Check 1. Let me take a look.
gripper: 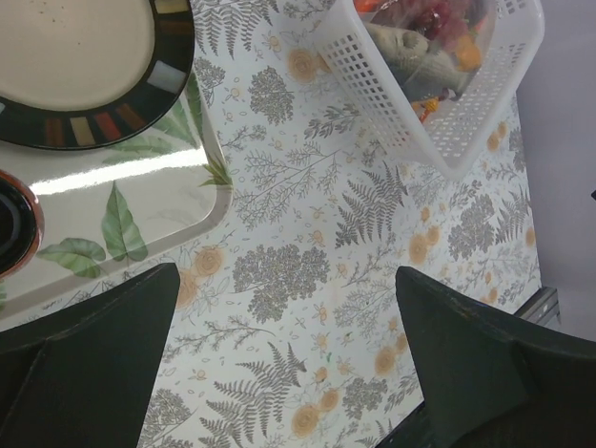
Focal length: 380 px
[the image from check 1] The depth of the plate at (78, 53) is 11.6 inches.
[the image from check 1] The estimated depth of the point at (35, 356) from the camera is 2.6 inches.
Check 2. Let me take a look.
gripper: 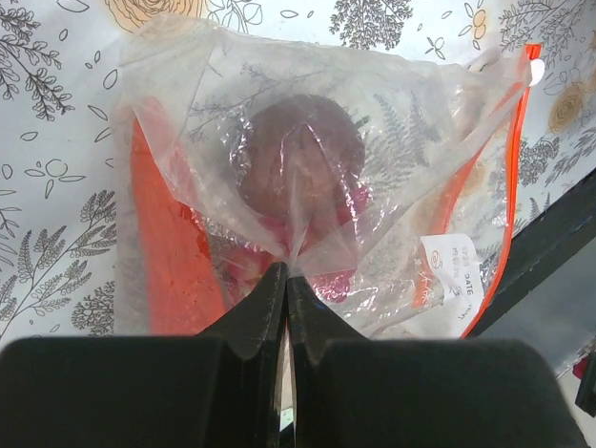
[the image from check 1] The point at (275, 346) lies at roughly 16.8 inches from the camera.
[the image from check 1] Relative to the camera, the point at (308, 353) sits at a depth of 17.9 inches.
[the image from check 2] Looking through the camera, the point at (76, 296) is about 7.5 inches away.
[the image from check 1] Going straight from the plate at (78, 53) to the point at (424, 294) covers 12.6 inches.
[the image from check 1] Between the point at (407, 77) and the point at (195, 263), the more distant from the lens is the point at (407, 77).
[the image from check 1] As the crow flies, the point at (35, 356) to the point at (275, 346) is 15.0 inches.
